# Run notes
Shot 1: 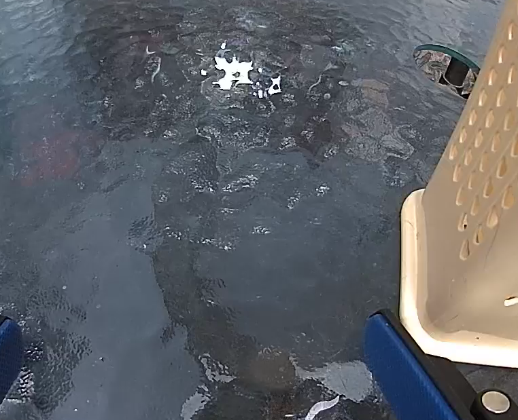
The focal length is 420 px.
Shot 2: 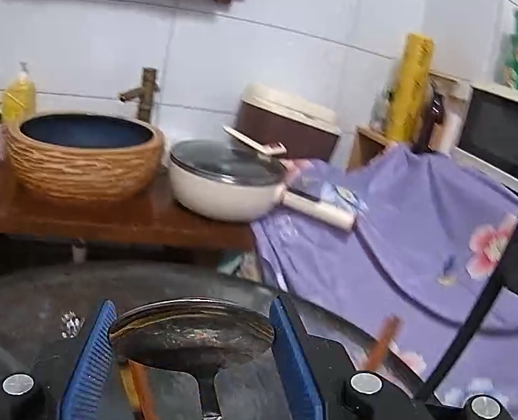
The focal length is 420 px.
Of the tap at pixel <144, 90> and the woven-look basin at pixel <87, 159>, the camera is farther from the tap.
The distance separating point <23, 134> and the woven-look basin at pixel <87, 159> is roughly 18.0 centimeters.
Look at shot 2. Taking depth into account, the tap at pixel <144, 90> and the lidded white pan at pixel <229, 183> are 41.7 centimeters apart.
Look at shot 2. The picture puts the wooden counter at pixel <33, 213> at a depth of 78.8 centimeters.
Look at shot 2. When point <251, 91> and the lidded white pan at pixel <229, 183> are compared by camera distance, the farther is point <251, 91>.
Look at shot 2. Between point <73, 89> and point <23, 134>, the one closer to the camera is point <23, 134>.
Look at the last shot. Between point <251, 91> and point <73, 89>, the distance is 51.8 centimeters.
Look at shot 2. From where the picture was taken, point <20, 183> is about 89.4 centimeters away.
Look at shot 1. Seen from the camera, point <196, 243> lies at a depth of 13.4 centimeters.
